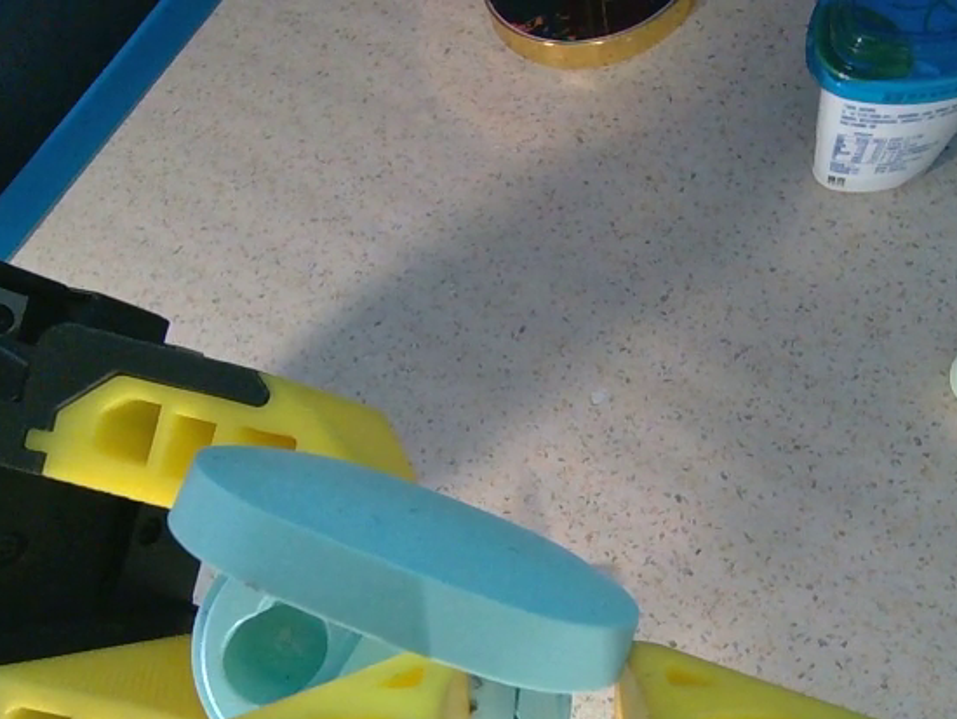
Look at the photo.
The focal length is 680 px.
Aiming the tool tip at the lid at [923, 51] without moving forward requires 17.1 centimeters right and 8.8 centimeters up.
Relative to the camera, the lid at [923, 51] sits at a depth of 29.7 centimeters.
